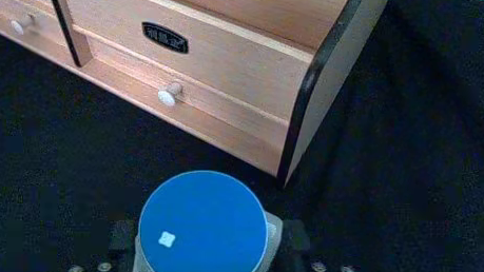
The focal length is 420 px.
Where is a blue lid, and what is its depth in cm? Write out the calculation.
Pixel: (202, 229)
Edges: (139, 232), (267, 232)
Apparent size = 267 - 139 = 128 px
Actual size ≈ 4.5 cm
Distance = focal length × actual size / apparent size = 420 × 4.5 / 128 = 14.8 cm
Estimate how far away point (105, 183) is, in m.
0.25
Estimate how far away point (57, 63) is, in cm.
31.3
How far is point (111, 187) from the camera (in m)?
0.25
